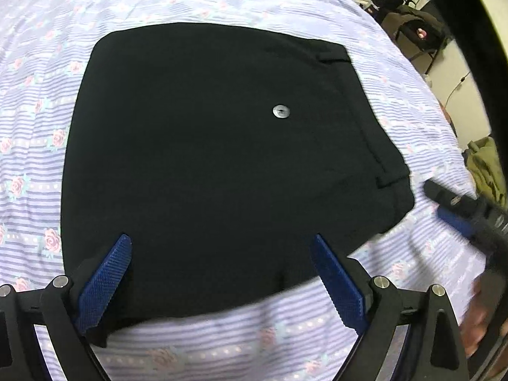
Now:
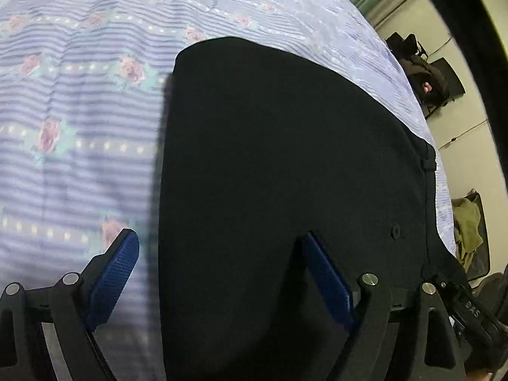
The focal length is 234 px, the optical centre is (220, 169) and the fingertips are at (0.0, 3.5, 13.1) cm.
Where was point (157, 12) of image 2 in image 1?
[90, 34]
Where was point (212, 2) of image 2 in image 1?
[126, 15]
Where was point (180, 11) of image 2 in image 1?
[103, 28]
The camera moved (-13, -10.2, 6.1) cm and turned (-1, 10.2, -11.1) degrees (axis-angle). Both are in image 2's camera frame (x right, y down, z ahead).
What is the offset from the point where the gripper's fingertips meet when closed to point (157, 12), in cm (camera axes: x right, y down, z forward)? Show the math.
In image 1: (90, 34)
Lens distortion: too large to triangulate
Depth ~ 14.9 cm
Right of the camera ~ -5.0 cm
Down from the camera ~ -12.3 cm
Offset = (right, down, depth) - fingertips = (-5.0, -12.3, 14.9) - (0.0, 3.5, 13.1) = (-5.0, -15.8, 1.8) cm
Between the fingers? no
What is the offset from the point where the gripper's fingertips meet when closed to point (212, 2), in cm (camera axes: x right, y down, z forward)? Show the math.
In image 1: (126, 15)
Lens distortion: too large to triangulate
Depth ~ 18.1 cm
Right of the camera ~ -0.8 cm
Down from the camera ~ -15.9 cm
Offset = (right, down, depth) - fingertips = (-0.8, -15.9, 18.1) - (0.0, 3.5, 13.1) = (-0.8, -19.4, 5.0) cm
Between the fingers? no
